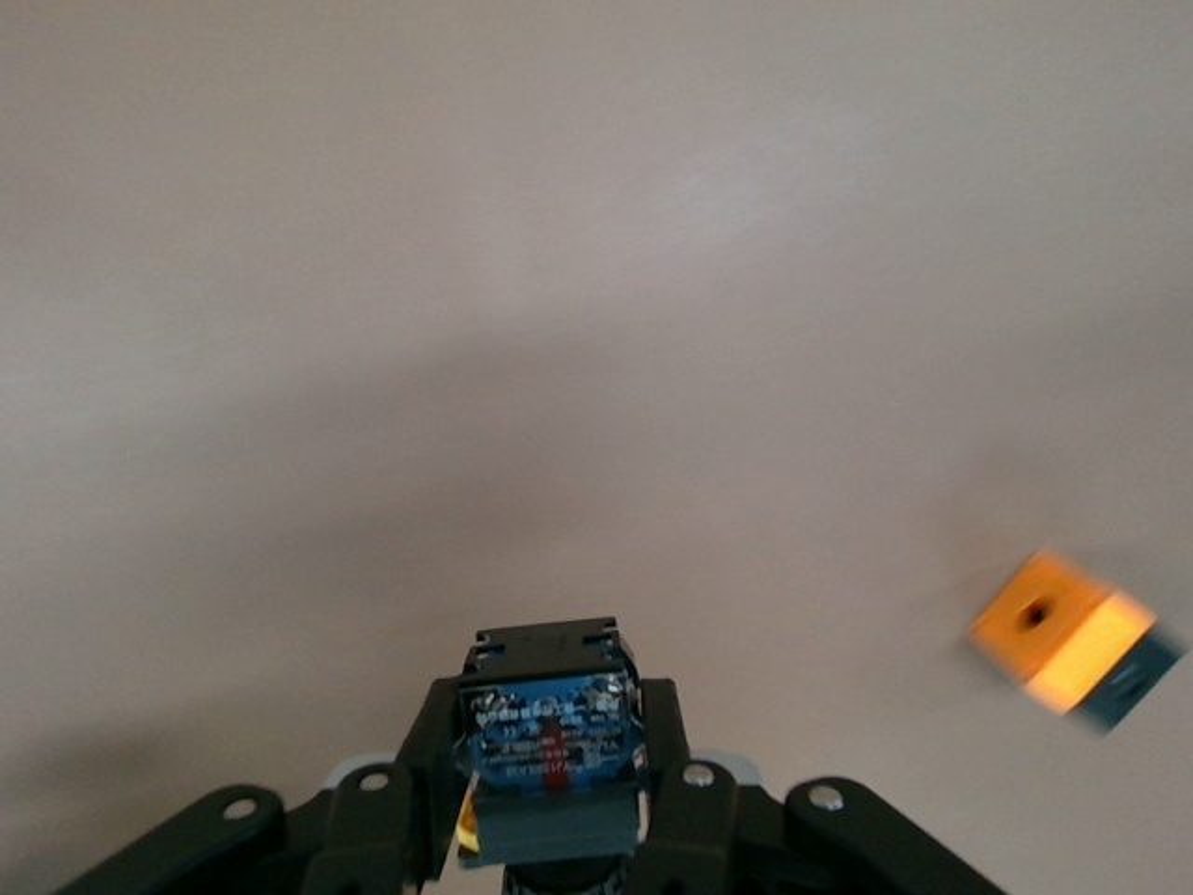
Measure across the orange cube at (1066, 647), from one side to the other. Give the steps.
Actual span: about 8.3 cm
Opposite edges: (1026, 691), (1119, 590)
Apparent span = sqrt((1119 - 1026)^2 + (691 - 590)^2) = 137 px
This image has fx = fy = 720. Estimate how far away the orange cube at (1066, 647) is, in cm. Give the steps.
Depth = focal length * actual span / apparent span = 720 * 8.3 / 137 = 43.6 cm
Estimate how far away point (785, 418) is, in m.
0.478
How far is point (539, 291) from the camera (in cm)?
45.7
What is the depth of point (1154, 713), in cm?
53.2
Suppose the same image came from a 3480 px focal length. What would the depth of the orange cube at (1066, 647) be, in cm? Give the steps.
Depth = focal length * actual span / apparent span = 3480 * 8.3 / 137 = 210.8 cm
